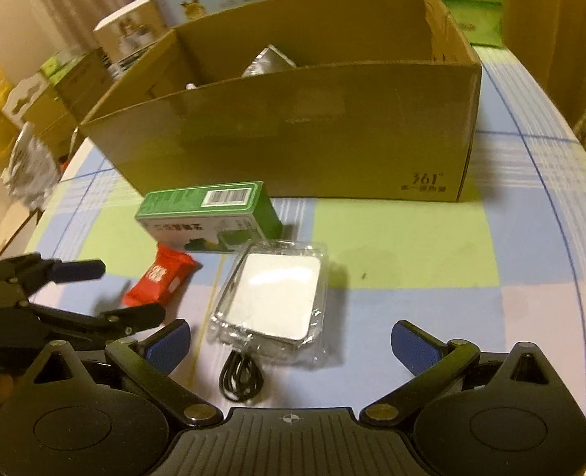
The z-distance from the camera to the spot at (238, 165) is 254 mm.
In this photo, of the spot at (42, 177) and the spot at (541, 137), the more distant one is the spot at (42, 177).
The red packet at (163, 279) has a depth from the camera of 237 mm.
